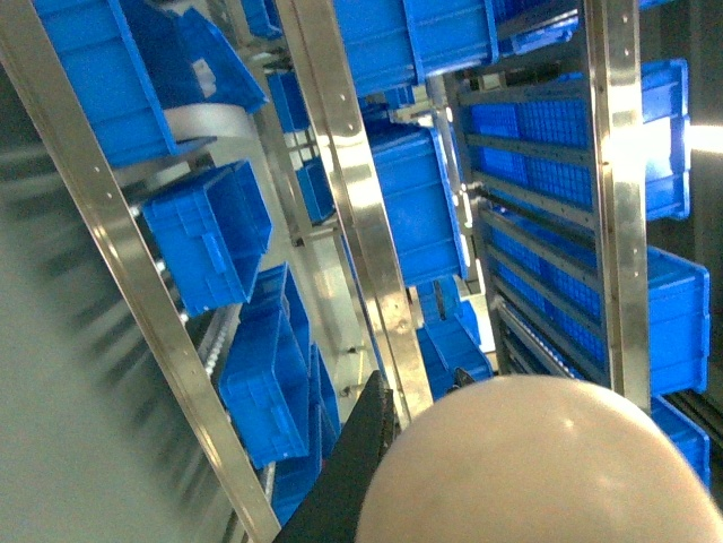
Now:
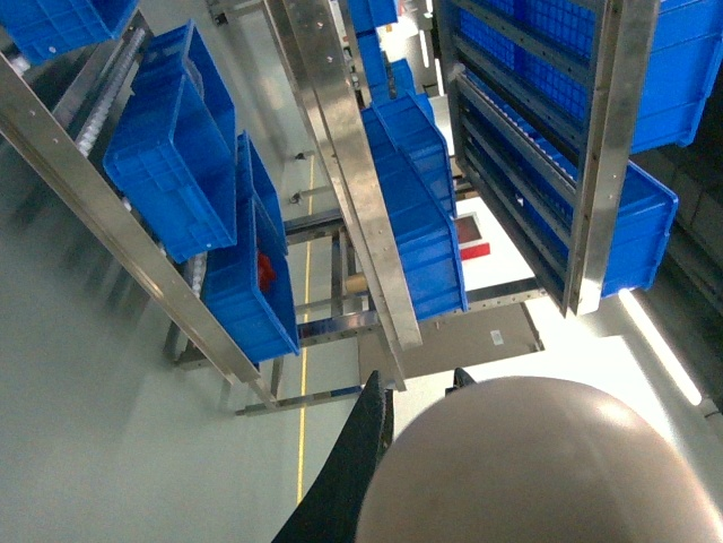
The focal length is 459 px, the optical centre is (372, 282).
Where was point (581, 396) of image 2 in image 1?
on the gripper
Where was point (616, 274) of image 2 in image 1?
hidden
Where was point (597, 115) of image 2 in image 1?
[616, 367]
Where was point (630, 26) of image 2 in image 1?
[631, 309]
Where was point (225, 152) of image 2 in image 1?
[302, 365]
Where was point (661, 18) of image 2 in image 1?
[654, 302]
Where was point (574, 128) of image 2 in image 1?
[601, 370]
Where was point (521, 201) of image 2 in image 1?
hidden
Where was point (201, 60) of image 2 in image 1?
[289, 290]
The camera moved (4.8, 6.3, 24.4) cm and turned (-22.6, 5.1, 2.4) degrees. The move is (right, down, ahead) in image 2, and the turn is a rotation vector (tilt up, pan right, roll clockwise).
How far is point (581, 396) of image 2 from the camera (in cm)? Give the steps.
In image 1: it moves with the camera, so can't triangulate
Depth by eye: about 7.5 cm
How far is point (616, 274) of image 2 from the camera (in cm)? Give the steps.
In image 1: hidden, so can't triangulate
Depth by eye: about 126.2 cm
